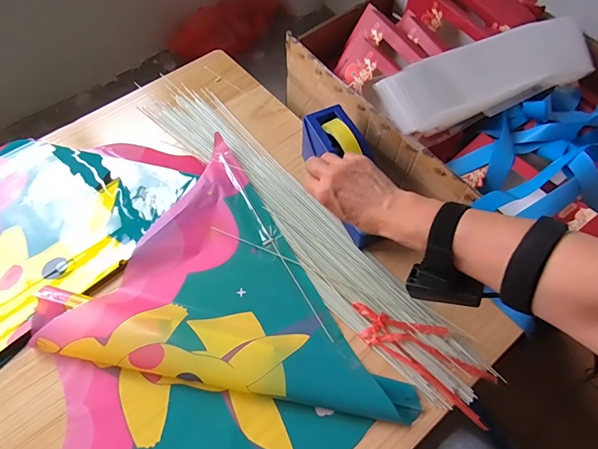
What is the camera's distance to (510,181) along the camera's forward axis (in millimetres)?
525

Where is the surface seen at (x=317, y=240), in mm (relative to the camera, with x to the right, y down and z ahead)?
(28, 25, 575)

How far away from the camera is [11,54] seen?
136.7 centimetres

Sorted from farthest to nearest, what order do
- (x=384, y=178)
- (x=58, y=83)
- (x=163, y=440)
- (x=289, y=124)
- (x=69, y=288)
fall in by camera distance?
(x=58, y=83) > (x=289, y=124) > (x=69, y=288) > (x=163, y=440) > (x=384, y=178)

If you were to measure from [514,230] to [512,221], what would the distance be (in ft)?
0.04

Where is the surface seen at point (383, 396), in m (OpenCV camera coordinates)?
(0.101, 0.204, 0.454)

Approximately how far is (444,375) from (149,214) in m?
0.48

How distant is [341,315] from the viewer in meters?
0.52

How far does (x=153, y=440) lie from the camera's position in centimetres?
45.5

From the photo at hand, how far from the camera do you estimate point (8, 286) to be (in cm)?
55.1

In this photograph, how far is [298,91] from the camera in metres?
0.73

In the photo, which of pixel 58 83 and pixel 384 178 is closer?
pixel 384 178

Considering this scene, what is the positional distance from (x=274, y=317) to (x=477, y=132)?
0.39 meters

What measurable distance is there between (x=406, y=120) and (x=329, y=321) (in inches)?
11.79

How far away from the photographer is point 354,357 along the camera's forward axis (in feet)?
1.61

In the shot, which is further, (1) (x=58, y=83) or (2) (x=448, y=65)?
(1) (x=58, y=83)

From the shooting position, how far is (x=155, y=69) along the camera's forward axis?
161.4cm

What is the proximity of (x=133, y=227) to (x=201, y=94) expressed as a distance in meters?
0.30

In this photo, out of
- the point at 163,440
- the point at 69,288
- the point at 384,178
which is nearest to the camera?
the point at 384,178

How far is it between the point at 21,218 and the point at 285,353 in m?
0.48

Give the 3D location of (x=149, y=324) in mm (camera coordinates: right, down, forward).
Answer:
(-194, 129, 495)

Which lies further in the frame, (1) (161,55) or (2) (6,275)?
(1) (161,55)

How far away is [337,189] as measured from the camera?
15.81 inches
